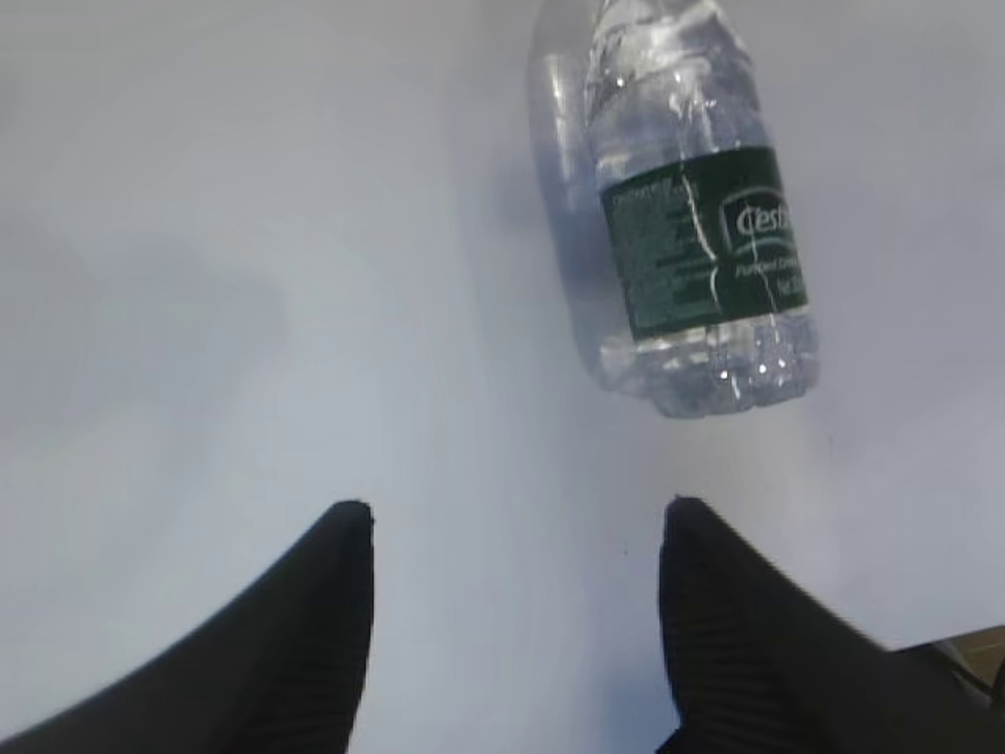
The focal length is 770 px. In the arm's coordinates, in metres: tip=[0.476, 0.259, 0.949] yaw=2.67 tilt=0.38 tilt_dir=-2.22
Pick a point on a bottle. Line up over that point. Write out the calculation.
Bottle: pixel (688, 184)
Where the gripper would land: (477, 438)
Offset right in the image: about 0.063 m
Offset up in the image: about 0.085 m
Image right, in the arm's axes = (cos(yaw), sin(yaw)) = (cos(2.67), sin(2.67)) = (-0.891, 0.454)
Image up, in the arm's axes = (-sin(yaw), cos(yaw)) = (-0.454, -0.891)
Move = offset right * image right + offset up * image up = 0.063 * (-0.891, 0.454) + 0.085 * (-0.454, -0.891) = (-0.095, -0.047) m
Goal = tip + move = (0.476, 0.259) + (-0.095, -0.047) = (0.381, 0.212) m
Length of the move = sqrt((-0.095)^2 + (-0.047)^2) = 0.106 m
Lined up to begin with (within 0.02 m)? 0.106 >= 0.02, so no
